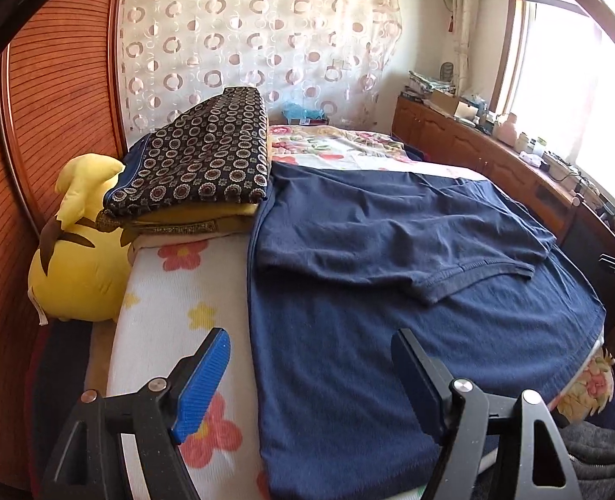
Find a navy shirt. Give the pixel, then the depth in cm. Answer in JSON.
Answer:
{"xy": [359, 342], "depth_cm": 18.5}

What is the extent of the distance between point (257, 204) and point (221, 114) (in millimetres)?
168

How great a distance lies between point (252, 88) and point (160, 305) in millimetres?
390

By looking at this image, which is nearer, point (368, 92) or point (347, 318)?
point (347, 318)

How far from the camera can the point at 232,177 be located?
0.228 meters

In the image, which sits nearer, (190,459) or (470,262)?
(190,459)

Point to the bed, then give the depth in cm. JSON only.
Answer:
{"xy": [168, 295], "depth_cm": 20.2}

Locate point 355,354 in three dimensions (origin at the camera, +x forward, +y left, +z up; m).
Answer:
(0.178, -0.035, -0.075)

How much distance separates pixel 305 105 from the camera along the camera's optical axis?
188.4 centimetres

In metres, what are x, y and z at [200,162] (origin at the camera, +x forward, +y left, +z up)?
(0.239, 0.107, 0.089)

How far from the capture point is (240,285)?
219mm

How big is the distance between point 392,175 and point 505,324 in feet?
0.895

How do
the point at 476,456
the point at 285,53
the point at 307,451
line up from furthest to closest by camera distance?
the point at 285,53 → the point at 307,451 → the point at 476,456

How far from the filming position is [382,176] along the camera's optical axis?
378mm

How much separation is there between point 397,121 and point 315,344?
2.374 metres

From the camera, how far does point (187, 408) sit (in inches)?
2.62

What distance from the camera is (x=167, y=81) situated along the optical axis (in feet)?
4.803

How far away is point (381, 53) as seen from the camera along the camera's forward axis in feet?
5.359

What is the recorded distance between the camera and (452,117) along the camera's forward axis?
1.455m
